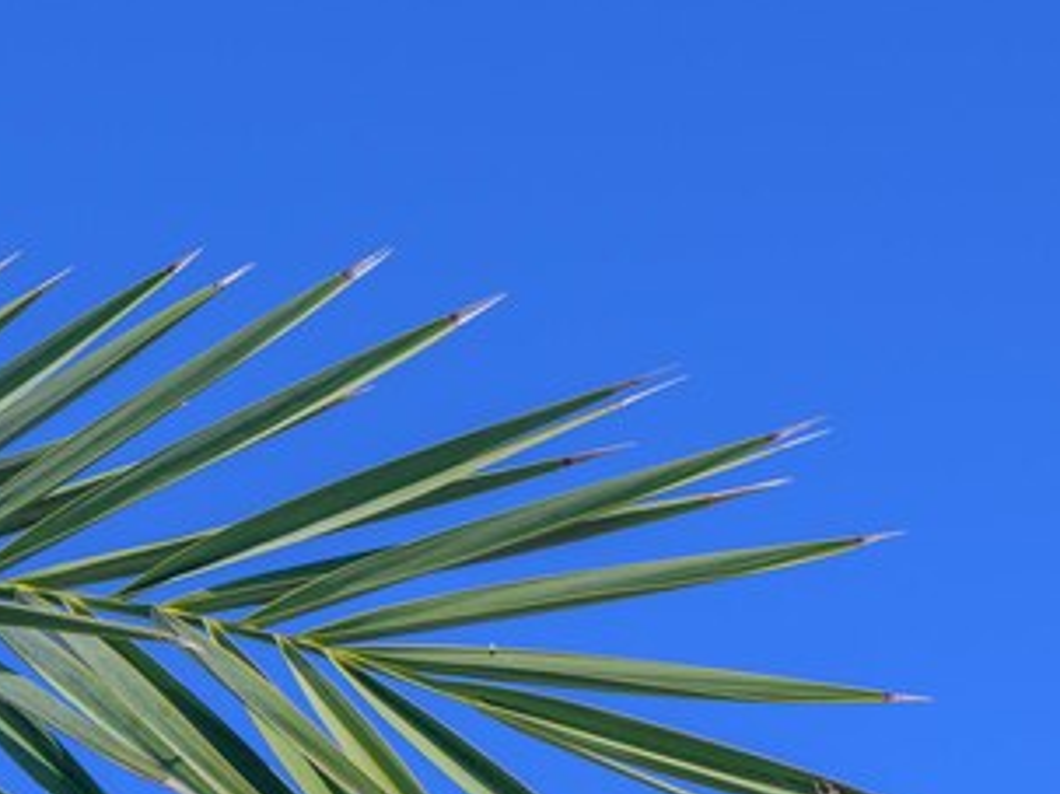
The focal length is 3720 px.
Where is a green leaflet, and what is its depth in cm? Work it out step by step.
Location: (571, 589)
Opposite edges: (313, 631), (872, 540)
Span in pixels = √((872 - 313)² + (631 - 540)²) = 566 px
Physical span ≈ 29.0 cm
Distance = focal length × physical span / span in pixels = 3720 × 29.0 / 566 = 190.6 cm
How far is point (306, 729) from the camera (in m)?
1.868
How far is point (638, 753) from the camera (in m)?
1.881
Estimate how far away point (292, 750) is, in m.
1.865
